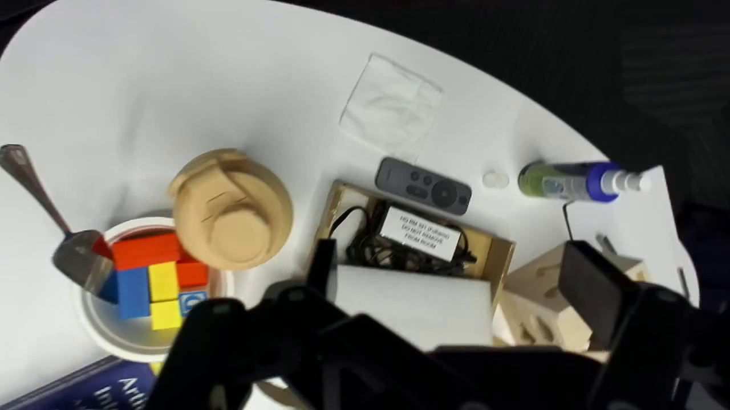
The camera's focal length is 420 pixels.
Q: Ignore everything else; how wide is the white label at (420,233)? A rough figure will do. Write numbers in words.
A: forty millimetres
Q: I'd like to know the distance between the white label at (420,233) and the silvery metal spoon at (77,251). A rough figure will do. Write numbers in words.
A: three hundred seventy millimetres
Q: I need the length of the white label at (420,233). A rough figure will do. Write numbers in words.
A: one hundred one millimetres
